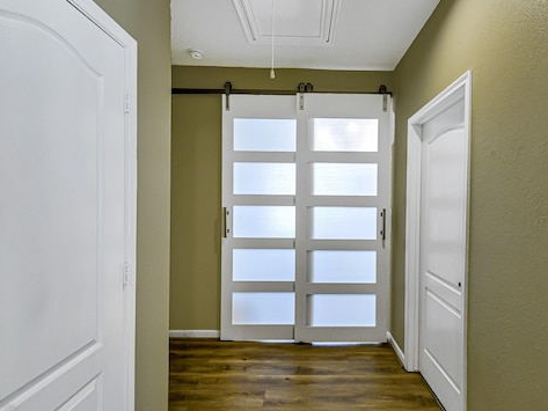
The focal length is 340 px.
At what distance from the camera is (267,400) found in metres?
2.31

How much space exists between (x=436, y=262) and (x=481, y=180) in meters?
0.89

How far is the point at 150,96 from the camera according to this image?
166cm

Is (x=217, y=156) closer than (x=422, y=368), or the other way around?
(x=422, y=368)

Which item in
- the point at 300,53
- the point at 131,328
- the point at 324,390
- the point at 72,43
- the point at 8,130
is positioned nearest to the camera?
the point at 8,130

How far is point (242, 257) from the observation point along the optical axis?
3.28 metres

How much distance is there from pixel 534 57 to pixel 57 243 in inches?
67.0

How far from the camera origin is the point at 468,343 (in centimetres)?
162

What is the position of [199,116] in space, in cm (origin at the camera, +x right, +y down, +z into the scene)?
(-68, -84, 331)

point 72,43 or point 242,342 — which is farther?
point 242,342

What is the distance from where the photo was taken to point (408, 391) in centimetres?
232

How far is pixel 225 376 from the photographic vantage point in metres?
2.64

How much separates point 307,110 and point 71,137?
91.7 inches

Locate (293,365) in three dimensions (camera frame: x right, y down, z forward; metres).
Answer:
(0.17, 1.29, 2.77)

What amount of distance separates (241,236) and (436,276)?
175cm

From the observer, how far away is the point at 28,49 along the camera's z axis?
962 millimetres

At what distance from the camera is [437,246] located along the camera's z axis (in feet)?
7.29

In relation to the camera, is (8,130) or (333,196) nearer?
(8,130)

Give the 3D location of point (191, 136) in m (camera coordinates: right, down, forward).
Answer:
(-0.76, -0.66, 3.32)

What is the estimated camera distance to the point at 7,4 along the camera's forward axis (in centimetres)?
90

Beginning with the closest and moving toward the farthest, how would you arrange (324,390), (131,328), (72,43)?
(72,43) → (131,328) → (324,390)

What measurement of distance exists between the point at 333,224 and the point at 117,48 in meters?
2.27

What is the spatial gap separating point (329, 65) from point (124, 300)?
2.59m
